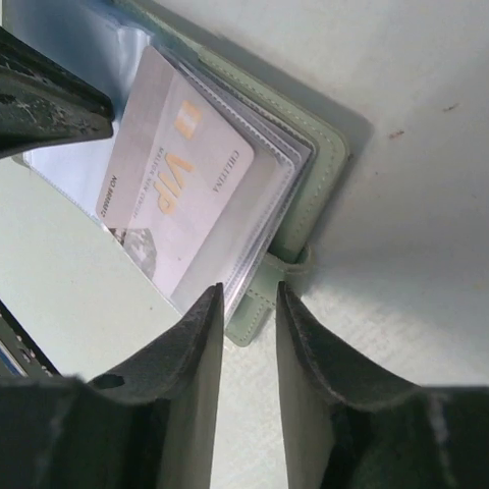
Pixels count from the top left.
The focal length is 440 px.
If the goal is to move the gripper away from the silvery credit card at (x=181, y=155), is the correct sideways direction left or right?
right
Moving the silvery credit card at (x=181, y=155) horizontally to reach the card holder at (x=286, y=264): right or left?
right
Would a 70 mm forward shift leave the gripper's fingertips short of the silvery credit card at (x=181, y=155)? Return a boolean.
false
Assuming the silvery credit card at (x=181, y=155) stays put, should the card holder at (x=286, y=264) be carried down or up in the picture to reach it?
up
